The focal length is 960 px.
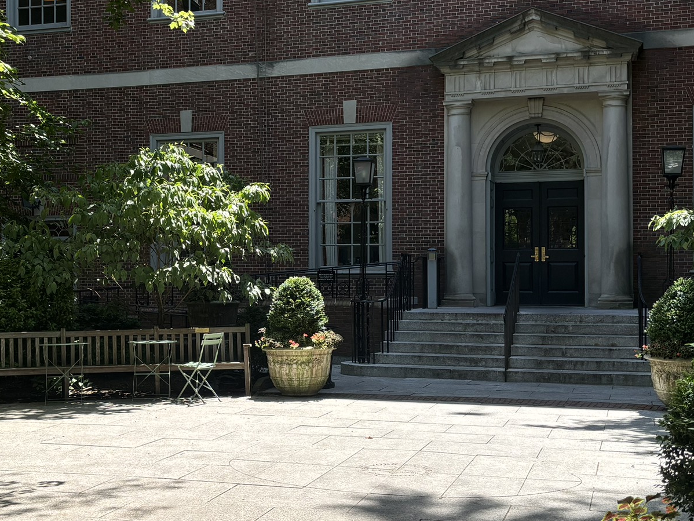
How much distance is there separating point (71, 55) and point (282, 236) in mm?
6162

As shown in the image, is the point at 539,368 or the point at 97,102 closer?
the point at 539,368

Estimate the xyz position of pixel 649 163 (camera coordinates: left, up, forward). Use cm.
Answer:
(-512, 167, 1727)

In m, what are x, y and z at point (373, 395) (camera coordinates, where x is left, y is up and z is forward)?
(-0.34, -1.80, 12.97)

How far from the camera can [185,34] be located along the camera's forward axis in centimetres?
1928

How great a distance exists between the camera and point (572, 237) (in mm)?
18348

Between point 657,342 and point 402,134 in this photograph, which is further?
point 402,134

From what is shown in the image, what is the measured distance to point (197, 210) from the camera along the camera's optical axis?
13.3 metres

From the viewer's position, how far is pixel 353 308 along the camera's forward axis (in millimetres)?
16241

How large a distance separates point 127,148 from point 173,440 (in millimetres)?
11486

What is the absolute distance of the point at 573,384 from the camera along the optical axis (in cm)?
1437

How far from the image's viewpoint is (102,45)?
19.8 m

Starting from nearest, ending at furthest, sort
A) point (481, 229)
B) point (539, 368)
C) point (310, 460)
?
1. point (310, 460)
2. point (539, 368)
3. point (481, 229)

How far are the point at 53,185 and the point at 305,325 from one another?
663 centimetres

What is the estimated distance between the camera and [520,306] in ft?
59.9

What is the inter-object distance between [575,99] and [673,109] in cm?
159

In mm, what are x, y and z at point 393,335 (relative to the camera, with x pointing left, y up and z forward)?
(-744, -1254, 16393)

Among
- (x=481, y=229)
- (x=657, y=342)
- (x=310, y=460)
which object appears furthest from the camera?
(x=481, y=229)

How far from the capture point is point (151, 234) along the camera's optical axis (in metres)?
13.4

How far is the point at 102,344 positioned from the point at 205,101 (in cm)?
788

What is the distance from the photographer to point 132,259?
44.7 ft

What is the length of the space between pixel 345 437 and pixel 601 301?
852cm

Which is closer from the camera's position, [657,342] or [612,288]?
[657,342]
